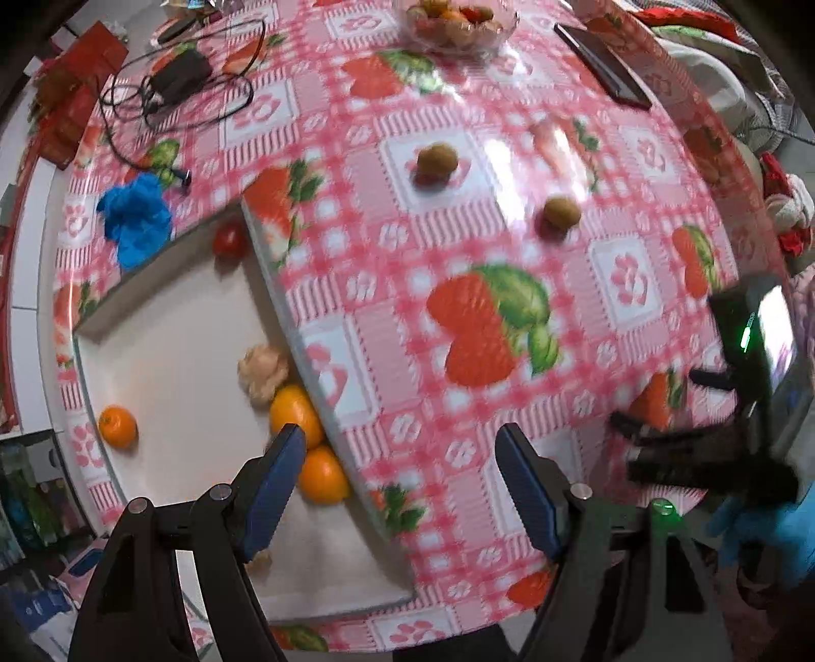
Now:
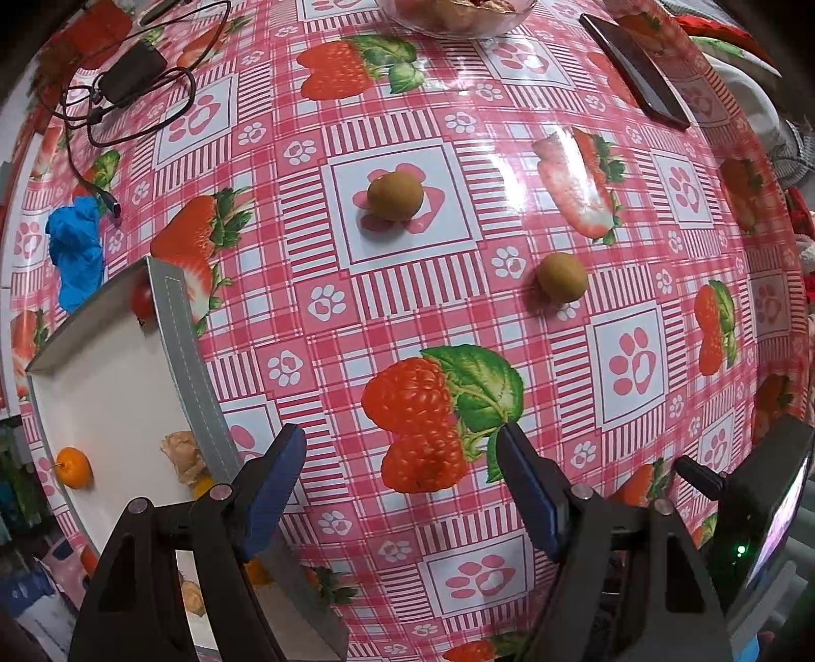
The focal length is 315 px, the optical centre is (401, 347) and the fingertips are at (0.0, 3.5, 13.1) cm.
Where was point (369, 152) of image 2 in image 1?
[411, 134]
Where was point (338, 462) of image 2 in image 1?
[410, 361]
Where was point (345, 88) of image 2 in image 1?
[385, 90]
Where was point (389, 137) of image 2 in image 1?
[423, 124]
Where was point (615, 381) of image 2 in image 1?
[618, 293]
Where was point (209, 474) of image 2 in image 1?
[290, 382]
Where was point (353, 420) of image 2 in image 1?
[420, 323]
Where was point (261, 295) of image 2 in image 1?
[337, 233]
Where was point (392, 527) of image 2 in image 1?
[458, 426]
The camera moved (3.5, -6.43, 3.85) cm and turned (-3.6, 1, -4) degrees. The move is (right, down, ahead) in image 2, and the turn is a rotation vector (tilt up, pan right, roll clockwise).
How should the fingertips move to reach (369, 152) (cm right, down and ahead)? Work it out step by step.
In image 1: (411, 134)
Lens distortion: too large to triangulate
Depth ≈ 15.4 cm
Right of the camera ≈ -1.8 cm
Down from the camera ≈ -11.1 cm
From the fingertips = (right, down, depth) − fingertips = (-1.8, -11.1, 15.4) − (0.0, 3.5, 13.1) = (-1.8, -14.6, 2.3) cm
Between the fingers? no
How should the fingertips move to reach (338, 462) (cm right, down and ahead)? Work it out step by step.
In image 1: (410, 361)
Lens distortion: small
Corrected for the turn = (410, 361) rotated by (3.6, -1, 4) degrees = (404, 342)
Parallax in y = 342 − 462 = -120 px
Pixels from centre = 342 − 347 = -5 px
Depth = (focal length × move down − pixels from centre × move ahead) ÷ parallax = (315 × (-6.43) − (-5) × 3.85) ÷ (-120) = (-2025.45 − (-19.25)) ÷ (-120) = -2006.2 ÷ (-120) = 16.7 cm
Right of the camera ≈ -3.5 cm
Down from the camera ≈ 6.5 cm
From the fingertips = (right, down, depth) − fingertips = (-3.5, 6.5, 16.7) − (0.0, 3.5, 13.1) = (-3.5, 3.0, 3.6) cm
Between the fingers? no
